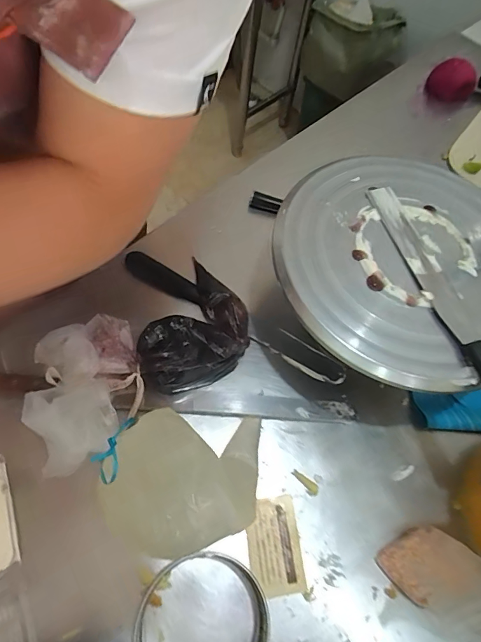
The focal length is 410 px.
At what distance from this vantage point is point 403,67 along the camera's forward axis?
3.262 feet

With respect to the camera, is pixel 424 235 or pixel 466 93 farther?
pixel 466 93

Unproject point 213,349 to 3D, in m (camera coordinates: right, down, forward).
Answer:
(-0.031, 0.032, 0.464)

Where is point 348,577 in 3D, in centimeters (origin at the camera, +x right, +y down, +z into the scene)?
(10.8, 25.7, 41.2)

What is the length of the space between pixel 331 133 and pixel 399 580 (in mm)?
1094

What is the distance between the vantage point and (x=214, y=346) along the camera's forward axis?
1.518 ft

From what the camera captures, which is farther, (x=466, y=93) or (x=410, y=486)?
(x=466, y=93)

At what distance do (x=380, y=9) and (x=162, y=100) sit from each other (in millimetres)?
1624

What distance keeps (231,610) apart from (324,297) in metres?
0.314

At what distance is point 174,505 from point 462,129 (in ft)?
2.913

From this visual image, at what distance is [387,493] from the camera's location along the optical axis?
17.99 inches

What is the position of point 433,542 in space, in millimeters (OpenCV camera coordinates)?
(189, 217, 401)

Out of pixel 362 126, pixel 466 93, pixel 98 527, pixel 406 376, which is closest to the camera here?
pixel 406 376

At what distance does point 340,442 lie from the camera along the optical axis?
0.478 meters

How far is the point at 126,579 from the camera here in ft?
1.308

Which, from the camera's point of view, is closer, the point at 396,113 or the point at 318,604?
the point at 318,604

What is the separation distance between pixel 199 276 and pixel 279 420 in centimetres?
21.4

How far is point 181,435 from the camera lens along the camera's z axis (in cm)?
42.0

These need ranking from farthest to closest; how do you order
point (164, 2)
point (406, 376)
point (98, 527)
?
point (98, 527) > point (406, 376) > point (164, 2)

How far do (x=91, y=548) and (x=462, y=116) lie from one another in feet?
3.322

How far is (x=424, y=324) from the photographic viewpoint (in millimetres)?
411

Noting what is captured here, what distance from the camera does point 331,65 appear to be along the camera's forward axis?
1419mm

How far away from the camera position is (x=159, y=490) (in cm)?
38.4
